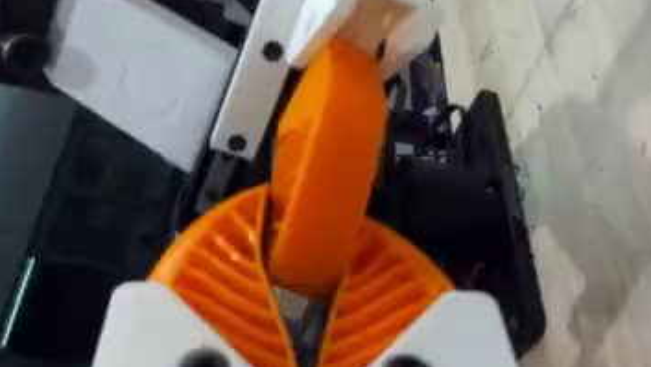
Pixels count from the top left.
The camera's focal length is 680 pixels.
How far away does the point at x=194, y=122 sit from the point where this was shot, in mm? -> I'd say 297 millimeters.
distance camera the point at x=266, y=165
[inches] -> Somewhere near 10.9 inches.
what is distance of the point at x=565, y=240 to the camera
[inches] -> Roughly 14.9 inches.
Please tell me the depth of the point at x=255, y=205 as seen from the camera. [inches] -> Its depth is about 7.0 inches.
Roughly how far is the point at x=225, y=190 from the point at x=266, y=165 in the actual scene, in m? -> Best guess: 0.024 meters.
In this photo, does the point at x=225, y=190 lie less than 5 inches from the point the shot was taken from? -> No
